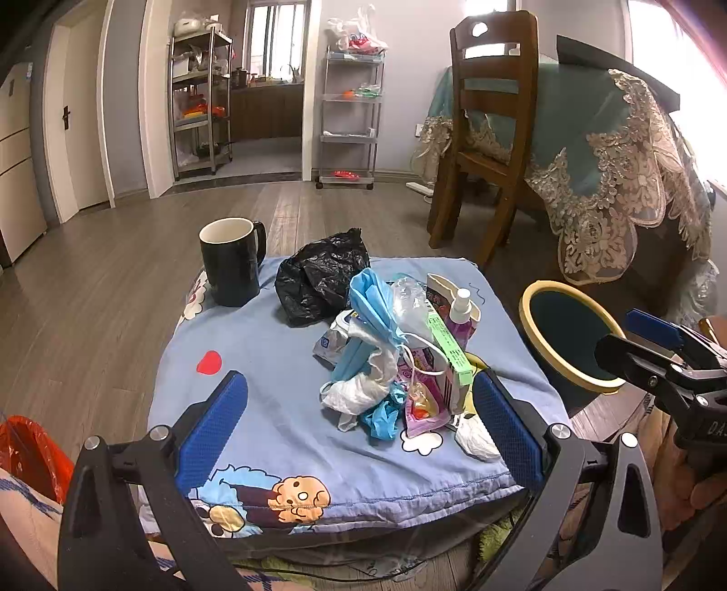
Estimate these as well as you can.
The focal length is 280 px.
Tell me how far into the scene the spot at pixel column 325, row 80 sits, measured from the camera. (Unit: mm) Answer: 1229 mm.
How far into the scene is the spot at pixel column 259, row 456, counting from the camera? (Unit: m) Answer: 0.231 m.
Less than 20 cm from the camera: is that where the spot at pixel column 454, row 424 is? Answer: No.
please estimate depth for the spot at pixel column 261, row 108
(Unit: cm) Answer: 267.1 cm.
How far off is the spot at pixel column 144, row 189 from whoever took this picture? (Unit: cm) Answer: 146.2 cm.
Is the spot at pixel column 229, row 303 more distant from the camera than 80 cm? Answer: No.
